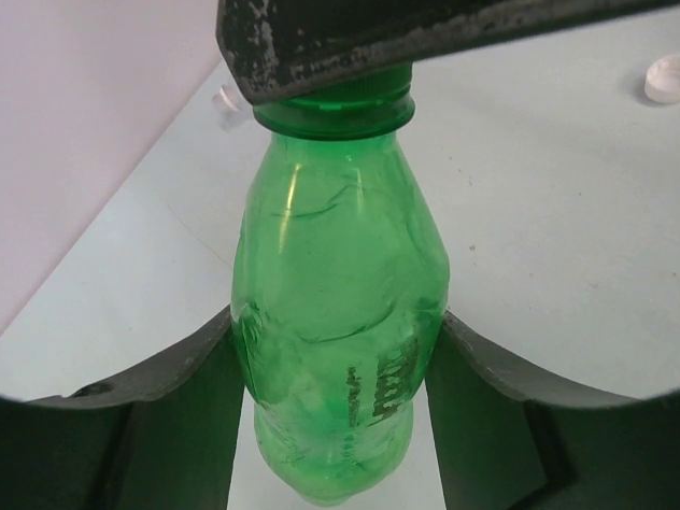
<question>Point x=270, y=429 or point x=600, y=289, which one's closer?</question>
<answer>point x=270, y=429</answer>
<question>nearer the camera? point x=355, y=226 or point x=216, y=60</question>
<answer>point x=355, y=226</answer>
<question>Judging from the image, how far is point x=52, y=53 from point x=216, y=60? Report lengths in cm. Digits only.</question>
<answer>19.4</answer>
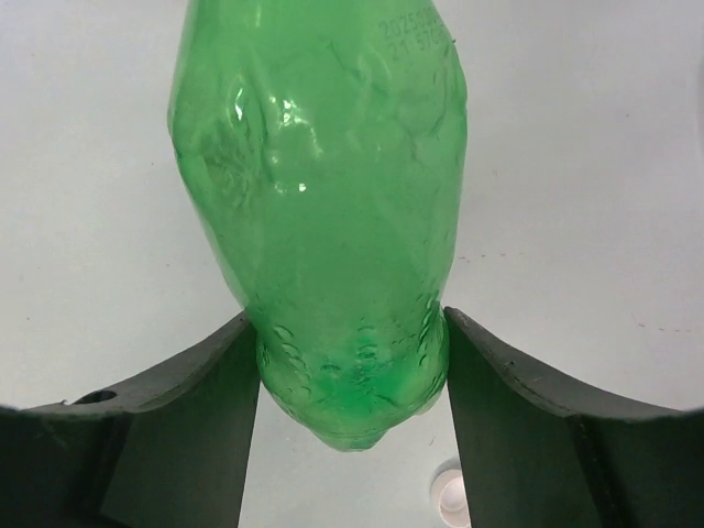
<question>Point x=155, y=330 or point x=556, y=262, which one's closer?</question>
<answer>point x=155, y=330</answer>
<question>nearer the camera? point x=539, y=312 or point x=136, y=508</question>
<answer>point x=136, y=508</answer>
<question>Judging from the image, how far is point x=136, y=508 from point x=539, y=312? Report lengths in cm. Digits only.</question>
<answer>28.5</answer>
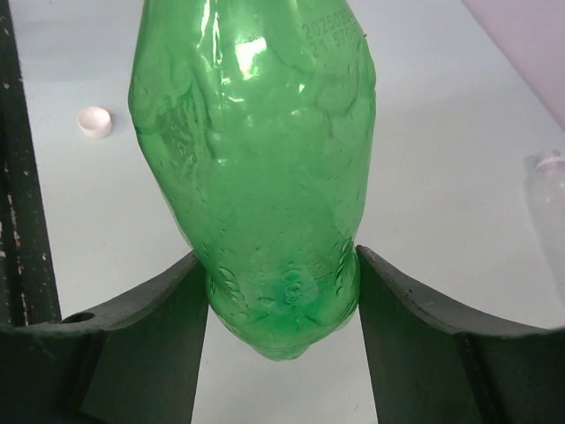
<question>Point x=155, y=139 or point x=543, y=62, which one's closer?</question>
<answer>point x=155, y=139</answer>
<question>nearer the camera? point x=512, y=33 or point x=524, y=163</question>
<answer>point x=524, y=163</answer>
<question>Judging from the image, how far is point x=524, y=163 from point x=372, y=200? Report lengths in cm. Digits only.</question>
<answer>25.5</answer>
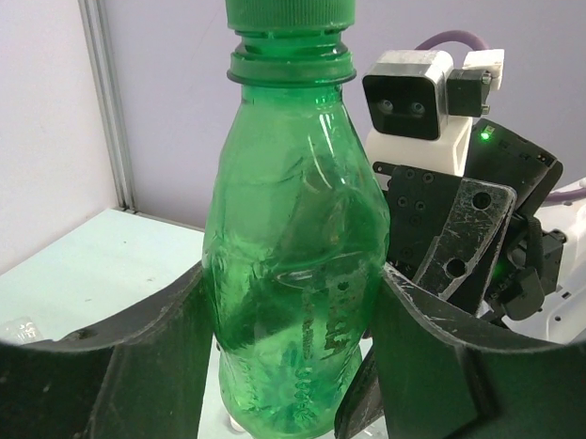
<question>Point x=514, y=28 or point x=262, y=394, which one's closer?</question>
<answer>point x=262, y=394</answer>
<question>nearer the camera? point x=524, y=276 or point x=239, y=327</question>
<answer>point x=239, y=327</answer>
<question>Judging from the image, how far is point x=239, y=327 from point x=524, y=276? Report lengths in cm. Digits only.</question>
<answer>22.8</answer>
